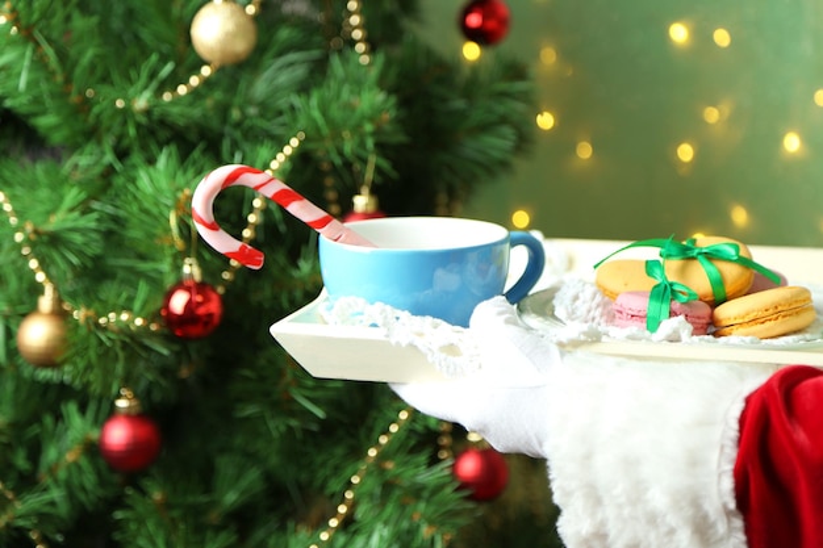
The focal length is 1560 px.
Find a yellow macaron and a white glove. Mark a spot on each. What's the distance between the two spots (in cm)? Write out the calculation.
Yellow macaron: at (677, 272), depth ≈ 93.4 cm
White glove: at (496, 384), depth ≈ 87.3 cm
Difference across the image ≈ 12.8 cm
Depth difference = 93.4 - 87.3 = 6.1 cm
Distance = √(difference across the image² + depth difference²) = √(12.8² + 6.1²) = 14.2 cm
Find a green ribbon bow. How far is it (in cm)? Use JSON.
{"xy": [702, 259], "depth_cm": 93.8}
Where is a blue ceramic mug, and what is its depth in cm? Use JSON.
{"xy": [430, 264], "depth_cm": 88.8}
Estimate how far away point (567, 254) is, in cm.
110.1
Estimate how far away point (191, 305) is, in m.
1.189
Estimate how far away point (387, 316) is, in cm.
88.0
